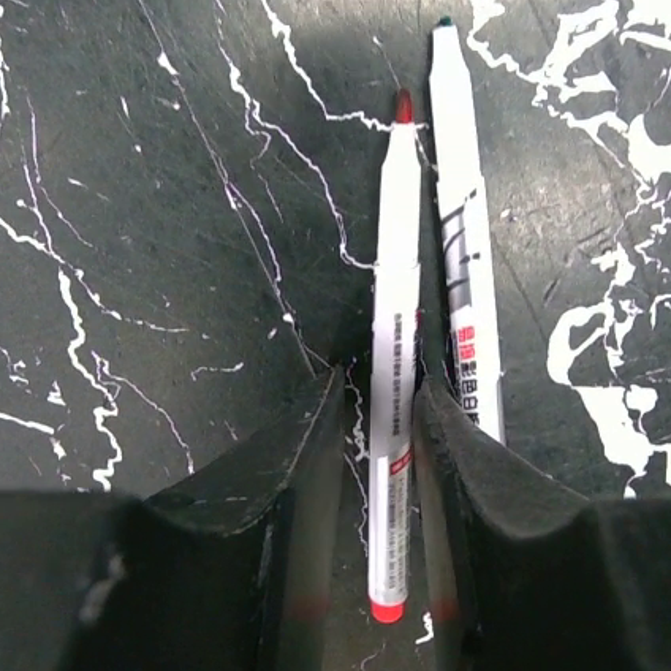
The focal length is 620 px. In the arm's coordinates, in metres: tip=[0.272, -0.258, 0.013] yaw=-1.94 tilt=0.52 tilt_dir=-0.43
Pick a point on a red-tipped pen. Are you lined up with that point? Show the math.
Red-tipped pen: at (404, 105)
Where the gripper would land: (376, 386)
Gap right in the picture ≈ 0.005 m
Gap up in the picture ≈ 0.064 m
Picture right, in the arm's axes = (cos(yaw), sin(yaw)) = (cos(-1.94), sin(-1.94)) = (-0.361, -0.933)
Picture up, in the arm's axes = (-sin(yaw), cos(yaw)) = (0.933, -0.361)
Move = gap right * picture right + gap up * picture up = 0.005 * (-0.361, -0.933) + 0.064 * (0.933, -0.361) = (0.058, -0.028) m
Target = tip + move = (0.272, -0.258) + (0.058, -0.028) = (0.330, -0.286) m
Length of the move = sqrt(0.058^2 + (-0.028)^2) = 0.064 m
Lined up (within 0.02 m)? 0.064 >= 0.02, so no
